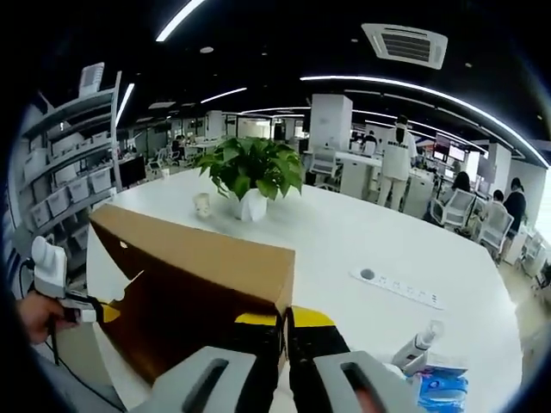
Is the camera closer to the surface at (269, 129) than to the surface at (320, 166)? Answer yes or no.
no

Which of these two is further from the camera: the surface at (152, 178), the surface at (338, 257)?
It's the surface at (152, 178).

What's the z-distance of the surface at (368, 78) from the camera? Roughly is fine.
About 2.6 metres from the camera.

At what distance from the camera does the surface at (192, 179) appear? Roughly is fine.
Depth: 1.2 metres.

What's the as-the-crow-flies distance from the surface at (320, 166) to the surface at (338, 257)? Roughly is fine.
Best guess: 2.9 metres.

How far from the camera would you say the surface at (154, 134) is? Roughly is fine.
The camera is 4.5 metres from the surface at (154, 134).

